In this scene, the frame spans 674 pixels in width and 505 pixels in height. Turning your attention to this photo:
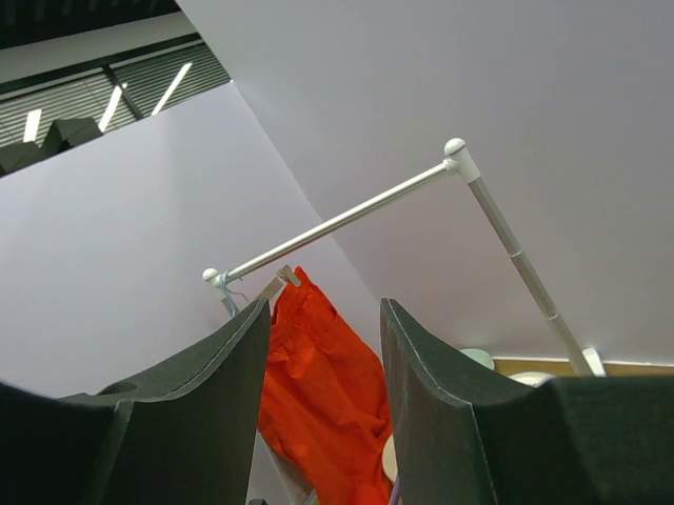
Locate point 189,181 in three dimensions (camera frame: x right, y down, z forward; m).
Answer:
(-0.345, -0.168, 0.942)

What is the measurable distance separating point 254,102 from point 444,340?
81.8 cm

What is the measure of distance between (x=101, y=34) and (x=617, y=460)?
336.0 centimetres

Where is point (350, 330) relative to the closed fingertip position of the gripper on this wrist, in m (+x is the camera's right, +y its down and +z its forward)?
(0.030, 0.157, 0.810)

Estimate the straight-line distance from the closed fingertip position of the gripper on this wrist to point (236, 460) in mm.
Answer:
60

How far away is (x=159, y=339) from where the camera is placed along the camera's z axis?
0.842 m

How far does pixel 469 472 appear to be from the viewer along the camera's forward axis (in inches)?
2.24

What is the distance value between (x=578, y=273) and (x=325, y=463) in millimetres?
597

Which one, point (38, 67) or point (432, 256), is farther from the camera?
point (38, 67)

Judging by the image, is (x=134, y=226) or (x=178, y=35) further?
(x=178, y=35)

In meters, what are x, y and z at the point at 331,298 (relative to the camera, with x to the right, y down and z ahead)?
(-0.024, 0.119, 1.135)

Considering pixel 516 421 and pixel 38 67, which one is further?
pixel 38 67

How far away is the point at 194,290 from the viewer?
2.965ft

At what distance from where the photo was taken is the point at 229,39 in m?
1.008

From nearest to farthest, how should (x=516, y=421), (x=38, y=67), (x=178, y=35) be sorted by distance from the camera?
(x=516, y=421) < (x=38, y=67) < (x=178, y=35)

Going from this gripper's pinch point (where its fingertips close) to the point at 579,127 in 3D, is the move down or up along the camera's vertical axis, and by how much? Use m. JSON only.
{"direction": "up", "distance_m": 0.219}

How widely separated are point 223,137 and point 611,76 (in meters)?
0.804

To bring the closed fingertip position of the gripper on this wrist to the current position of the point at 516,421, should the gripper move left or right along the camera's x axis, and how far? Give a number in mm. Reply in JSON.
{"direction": "right", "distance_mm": 24}

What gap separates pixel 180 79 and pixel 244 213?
2.357 metres

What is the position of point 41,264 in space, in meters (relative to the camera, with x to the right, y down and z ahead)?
(-0.544, 0.018, 0.745)

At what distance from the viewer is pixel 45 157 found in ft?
6.558

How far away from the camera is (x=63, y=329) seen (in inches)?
29.39

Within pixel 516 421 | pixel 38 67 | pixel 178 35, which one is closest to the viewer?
pixel 516 421

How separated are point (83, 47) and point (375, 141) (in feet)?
8.475

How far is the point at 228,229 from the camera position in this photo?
3.208 feet

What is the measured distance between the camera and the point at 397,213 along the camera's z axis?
99.4 cm

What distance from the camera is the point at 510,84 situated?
0.670 metres
